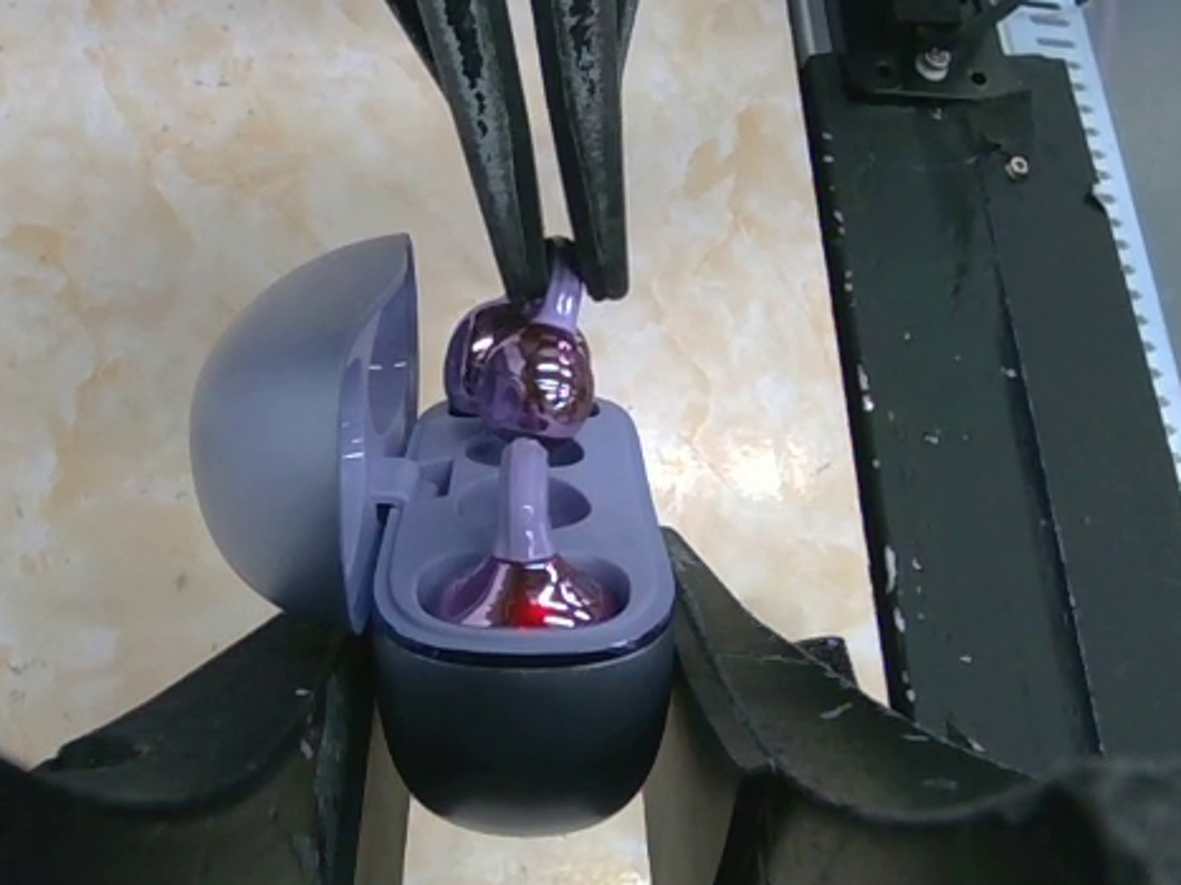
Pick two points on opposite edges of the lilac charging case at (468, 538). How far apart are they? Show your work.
Actual size ≈ 5.9 cm
Opposite edges: (268, 288), (649, 764)
Apparent size = √((649 - 268)² + (764 - 288)²) = 610 px
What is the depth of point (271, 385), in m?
0.095
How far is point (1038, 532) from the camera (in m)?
0.376
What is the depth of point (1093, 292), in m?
0.413
